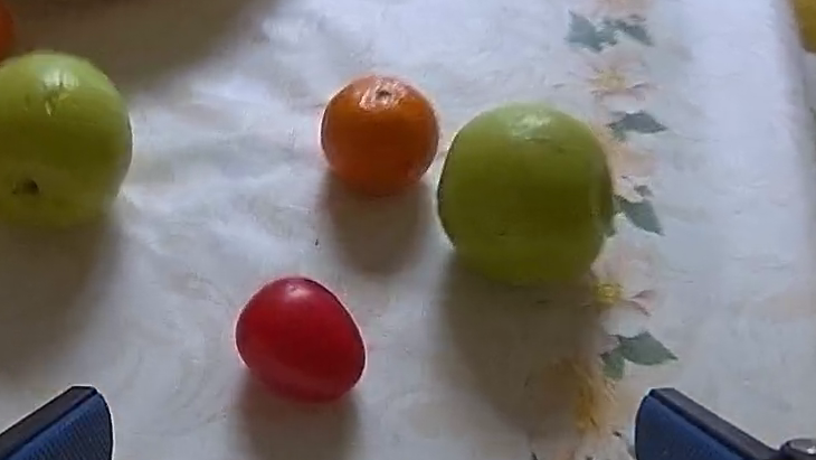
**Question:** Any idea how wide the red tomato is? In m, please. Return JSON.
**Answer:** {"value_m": 0.035}

